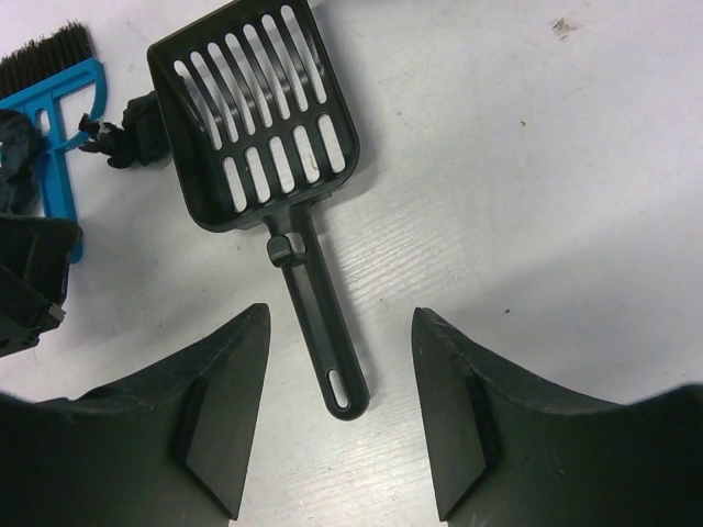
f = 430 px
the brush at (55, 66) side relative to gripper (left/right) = left
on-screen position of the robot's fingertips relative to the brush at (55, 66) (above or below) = below
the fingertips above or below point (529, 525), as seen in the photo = above
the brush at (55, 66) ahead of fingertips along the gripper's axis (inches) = 8.2
